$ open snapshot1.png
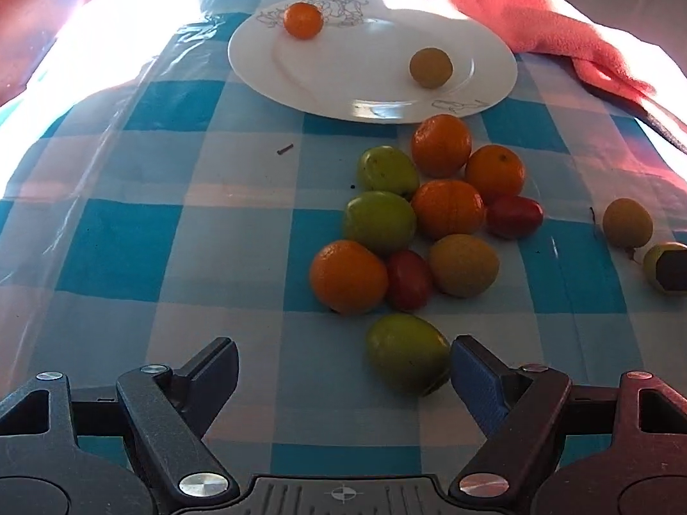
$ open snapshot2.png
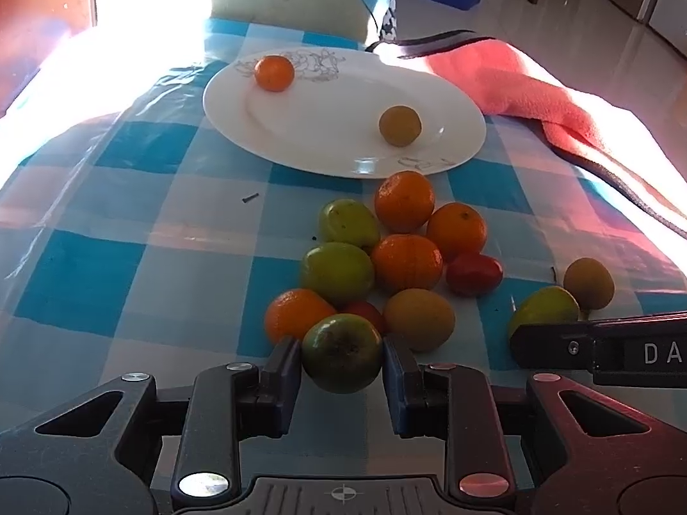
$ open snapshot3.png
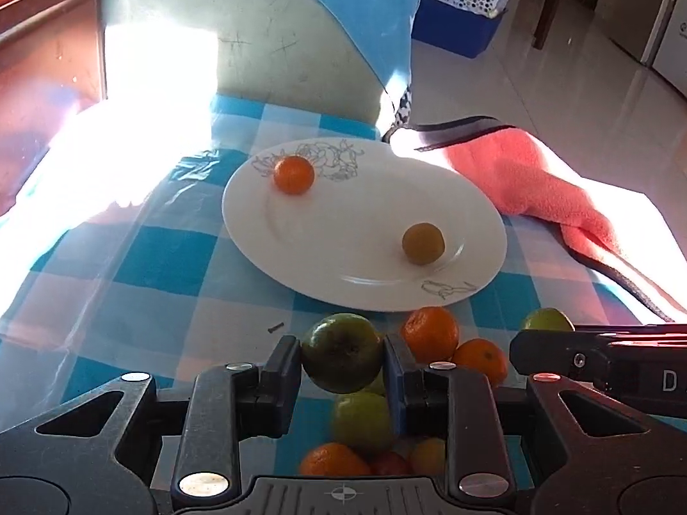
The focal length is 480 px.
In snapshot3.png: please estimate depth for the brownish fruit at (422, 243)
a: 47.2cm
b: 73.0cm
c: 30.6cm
c
